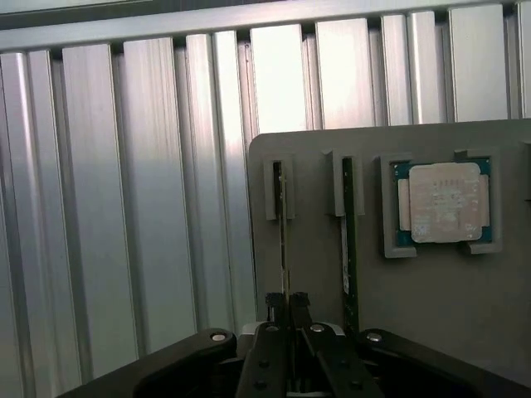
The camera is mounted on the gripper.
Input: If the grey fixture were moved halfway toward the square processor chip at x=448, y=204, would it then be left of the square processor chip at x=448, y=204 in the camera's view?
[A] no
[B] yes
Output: [B]
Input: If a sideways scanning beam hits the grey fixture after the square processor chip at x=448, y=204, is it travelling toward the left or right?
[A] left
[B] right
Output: [A]
